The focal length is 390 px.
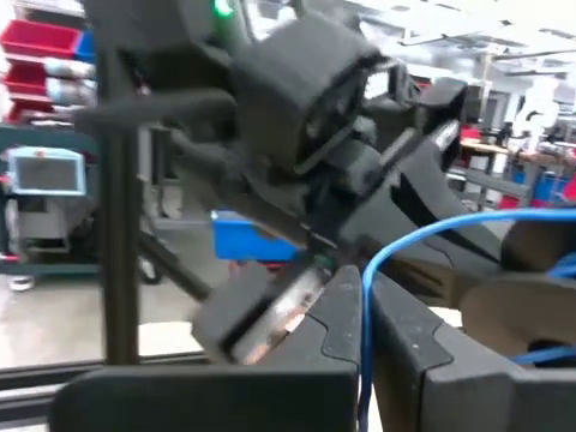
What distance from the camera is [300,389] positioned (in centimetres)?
3.5

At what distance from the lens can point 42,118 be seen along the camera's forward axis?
2063 millimetres

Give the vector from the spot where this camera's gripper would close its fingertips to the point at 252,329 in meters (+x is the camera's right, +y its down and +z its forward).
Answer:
(-0.034, 0.021, 0.032)

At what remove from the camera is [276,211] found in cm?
17.4

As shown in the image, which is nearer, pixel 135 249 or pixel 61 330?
pixel 135 249

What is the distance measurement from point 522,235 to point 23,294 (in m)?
2.498

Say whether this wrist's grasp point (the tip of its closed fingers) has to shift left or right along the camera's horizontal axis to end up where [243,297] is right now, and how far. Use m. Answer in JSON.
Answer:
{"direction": "left", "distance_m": 0.037}

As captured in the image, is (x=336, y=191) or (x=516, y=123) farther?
(x=516, y=123)

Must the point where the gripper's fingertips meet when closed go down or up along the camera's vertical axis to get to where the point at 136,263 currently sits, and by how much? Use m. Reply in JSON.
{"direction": "down", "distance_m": 0.035}

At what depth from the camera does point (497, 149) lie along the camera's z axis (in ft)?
10.853

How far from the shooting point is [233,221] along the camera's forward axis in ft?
6.236

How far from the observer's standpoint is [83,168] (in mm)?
2001

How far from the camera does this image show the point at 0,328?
6.095ft

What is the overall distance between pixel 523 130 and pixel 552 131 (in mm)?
213

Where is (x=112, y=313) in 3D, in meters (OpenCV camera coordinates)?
(-0.201, 0.113, 0.467)

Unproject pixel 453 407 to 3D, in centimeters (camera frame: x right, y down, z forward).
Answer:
(2.1, 2.5, 4.8)

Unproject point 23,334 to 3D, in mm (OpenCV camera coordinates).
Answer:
(-1162, 523, 1820)

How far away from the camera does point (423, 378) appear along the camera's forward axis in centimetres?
5.8

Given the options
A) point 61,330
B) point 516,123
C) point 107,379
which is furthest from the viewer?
point 516,123

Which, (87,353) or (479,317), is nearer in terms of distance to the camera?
(479,317)

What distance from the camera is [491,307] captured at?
12.1cm

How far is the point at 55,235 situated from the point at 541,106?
11.378 ft

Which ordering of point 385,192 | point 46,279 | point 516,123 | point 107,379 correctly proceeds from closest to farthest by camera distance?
point 107,379 → point 385,192 → point 46,279 → point 516,123

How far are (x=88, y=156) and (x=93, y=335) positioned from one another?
867 mm

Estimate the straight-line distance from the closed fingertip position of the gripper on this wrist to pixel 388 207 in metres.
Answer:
0.048

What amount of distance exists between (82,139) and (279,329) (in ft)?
7.049
